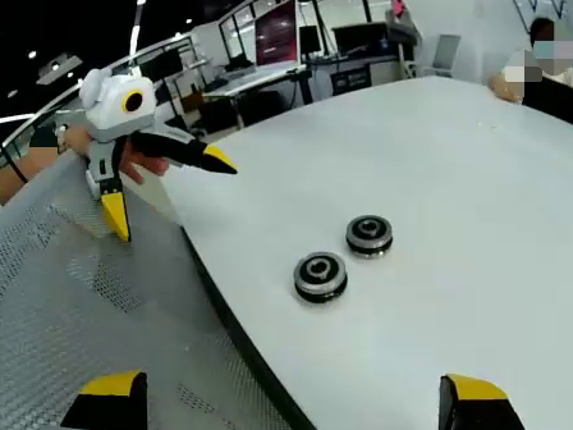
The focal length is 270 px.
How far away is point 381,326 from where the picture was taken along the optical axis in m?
0.17

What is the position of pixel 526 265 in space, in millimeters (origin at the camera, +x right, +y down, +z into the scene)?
(223, 39, 176)

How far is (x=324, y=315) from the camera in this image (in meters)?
0.20

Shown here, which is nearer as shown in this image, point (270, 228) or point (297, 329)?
point (297, 329)

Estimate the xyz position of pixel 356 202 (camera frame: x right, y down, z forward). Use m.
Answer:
(0.079, -0.015, 0.303)

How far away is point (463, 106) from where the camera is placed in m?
0.57

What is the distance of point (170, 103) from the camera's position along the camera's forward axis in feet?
10.63

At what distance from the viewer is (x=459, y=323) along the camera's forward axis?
158mm

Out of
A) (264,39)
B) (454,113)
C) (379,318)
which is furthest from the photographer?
(264,39)

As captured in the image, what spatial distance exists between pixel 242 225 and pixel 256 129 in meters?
0.40

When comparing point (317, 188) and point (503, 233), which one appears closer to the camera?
point (503, 233)

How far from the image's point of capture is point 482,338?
0.14 meters

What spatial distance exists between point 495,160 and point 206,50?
5391 millimetres

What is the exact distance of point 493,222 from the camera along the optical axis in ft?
0.75

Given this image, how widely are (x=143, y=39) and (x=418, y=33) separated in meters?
4.54

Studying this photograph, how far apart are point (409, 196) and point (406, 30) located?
247.6 centimetres

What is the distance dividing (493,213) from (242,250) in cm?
28.3

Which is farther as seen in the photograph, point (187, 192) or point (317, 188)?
point (187, 192)

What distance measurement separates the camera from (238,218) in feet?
1.07

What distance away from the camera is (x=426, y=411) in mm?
117

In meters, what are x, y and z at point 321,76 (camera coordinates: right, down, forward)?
(0.273, -1.131, 1.980)

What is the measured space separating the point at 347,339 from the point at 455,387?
4.13 inches

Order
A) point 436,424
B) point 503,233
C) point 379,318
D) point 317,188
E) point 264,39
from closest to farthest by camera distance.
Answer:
point 436,424, point 379,318, point 503,233, point 317,188, point 264,39
